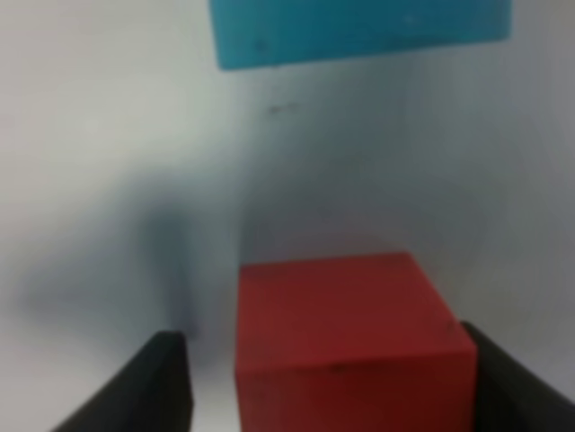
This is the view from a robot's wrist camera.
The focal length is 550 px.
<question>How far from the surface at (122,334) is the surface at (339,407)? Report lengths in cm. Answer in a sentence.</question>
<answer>The actual distance between the surface at (339,407) and the surface at (122,334) is close to 6.2 centimeters.</answer>
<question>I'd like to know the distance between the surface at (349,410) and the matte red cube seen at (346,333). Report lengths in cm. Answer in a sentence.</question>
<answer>The surface at (349,410) and the matte red cube seen at (346,333) sit about 1.3 centimeters from each other.</answer>
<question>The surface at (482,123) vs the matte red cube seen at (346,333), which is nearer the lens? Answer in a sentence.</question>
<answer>Measured from the camera, the closer of the surface at (482,123) and the matte red cube seen at (346,333) is the matte red cube seen at (346,333).</answer>
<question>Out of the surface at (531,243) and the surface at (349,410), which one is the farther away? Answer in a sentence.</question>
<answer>Between the surface at (531,243) and the surface at (349,410), the greater distance from the camera belongs to the surface at (531,243).</answer>
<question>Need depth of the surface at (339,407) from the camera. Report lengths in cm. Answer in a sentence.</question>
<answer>Along the camera's viewing axis, the surface at (339,407) is 9.3 centimeters out.</answer>
